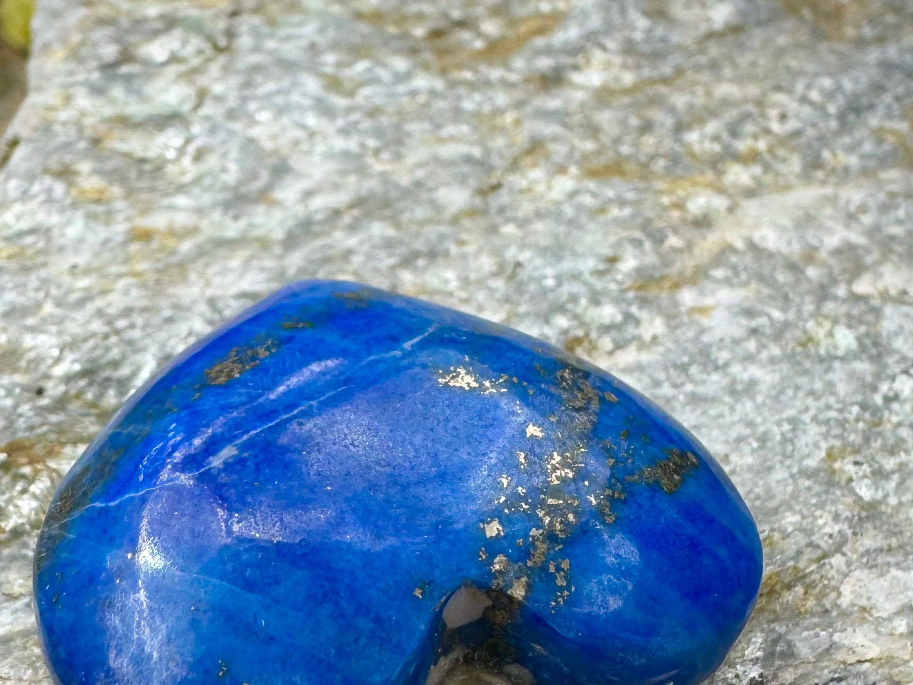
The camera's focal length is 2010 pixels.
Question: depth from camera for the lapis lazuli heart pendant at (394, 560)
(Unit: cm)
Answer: around 6.6 centimetres

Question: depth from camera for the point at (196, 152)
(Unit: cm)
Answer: around 9.8 centimetres

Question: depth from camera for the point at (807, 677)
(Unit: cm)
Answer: around 7.6 centimetres

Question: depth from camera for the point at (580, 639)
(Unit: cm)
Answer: around 6.7 centimetres

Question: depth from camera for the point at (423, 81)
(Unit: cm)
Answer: around 10.1 centimetres

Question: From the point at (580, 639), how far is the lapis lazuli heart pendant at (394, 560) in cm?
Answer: around 0.7 centimetres

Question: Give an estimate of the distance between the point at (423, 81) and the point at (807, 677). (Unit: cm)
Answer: around 4.1 centimetres

